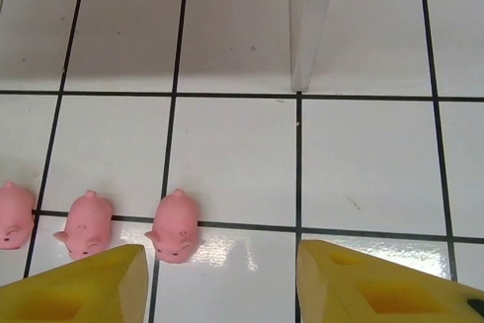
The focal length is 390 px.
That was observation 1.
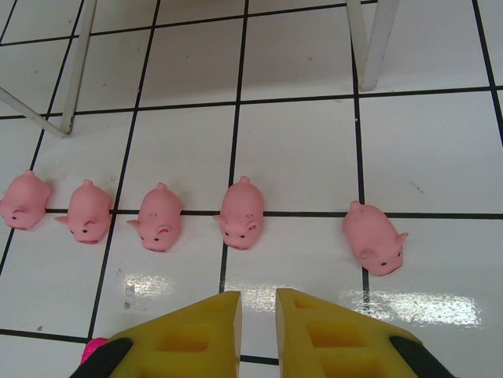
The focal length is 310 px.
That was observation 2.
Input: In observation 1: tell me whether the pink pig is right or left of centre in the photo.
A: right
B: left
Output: B
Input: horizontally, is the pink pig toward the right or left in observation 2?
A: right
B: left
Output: B
